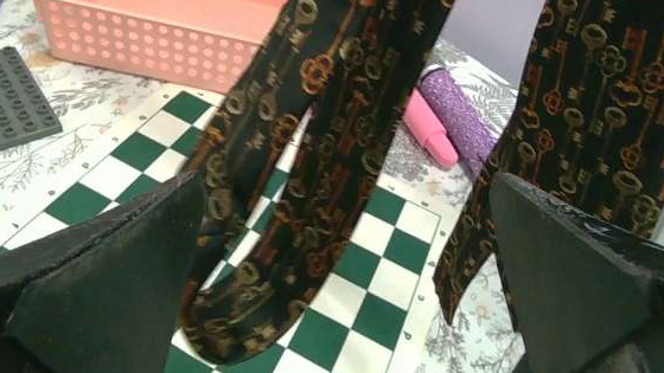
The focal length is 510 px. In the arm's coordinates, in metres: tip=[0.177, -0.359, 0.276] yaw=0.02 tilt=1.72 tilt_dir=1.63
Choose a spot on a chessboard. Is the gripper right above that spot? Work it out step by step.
Chessboard: at (345, 355)
Where the gripper would land: below the picture
Error right in the picture ≈ 0.064 m
Error up in the picture ≈ 0.070 m
Picture right, in the arm's axes = (cos(yaw), sin(yaw)) = (cos(0.02), sin(0.02)) = (1.000, 0.020)
Picture up, in the arm's axes = (-sin(yaw), cos(yaw)) = (-0.020, 1.000)
Move = error right · picture right + error up · picture up = 0.064 · (1.000, 0.020) + 0.070 · (-0.020, 1.000) = (0.063, 0.071) m
Goal = tip + move = (0.177, -0.359) + (0.063, 0.071) = (0.240, -0.288) m
Distance to move = √(0.063² + 0.071²) = 0.095 m
Lined up (within 0.02 m)? 0.095 ≥ 0.02, so no
